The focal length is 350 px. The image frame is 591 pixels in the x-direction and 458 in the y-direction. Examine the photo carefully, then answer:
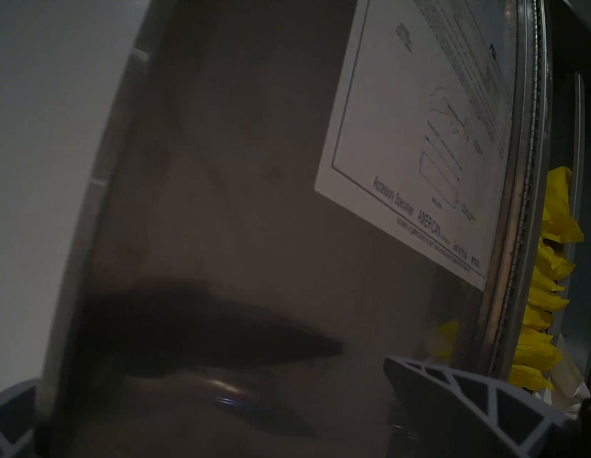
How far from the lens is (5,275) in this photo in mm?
128

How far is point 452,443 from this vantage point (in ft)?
0.25

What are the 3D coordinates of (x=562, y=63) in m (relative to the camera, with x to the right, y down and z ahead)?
(0.340, -0.215, 0.408)

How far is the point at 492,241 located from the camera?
0.27 metres

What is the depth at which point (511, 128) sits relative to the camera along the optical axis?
29.0 centimetres

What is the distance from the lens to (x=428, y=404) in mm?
86

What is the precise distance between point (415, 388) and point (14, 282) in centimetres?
16.1

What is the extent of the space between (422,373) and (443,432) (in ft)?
0.05

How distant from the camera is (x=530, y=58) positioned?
30.1cm

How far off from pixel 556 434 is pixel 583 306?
1.503ft

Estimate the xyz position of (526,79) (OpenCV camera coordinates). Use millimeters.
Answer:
(206, -136, 299)

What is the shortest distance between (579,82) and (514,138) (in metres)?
0.19

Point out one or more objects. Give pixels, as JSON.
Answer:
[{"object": "panel", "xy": [232, 207]}]

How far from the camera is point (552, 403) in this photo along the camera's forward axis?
0.31m

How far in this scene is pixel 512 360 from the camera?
0.26m
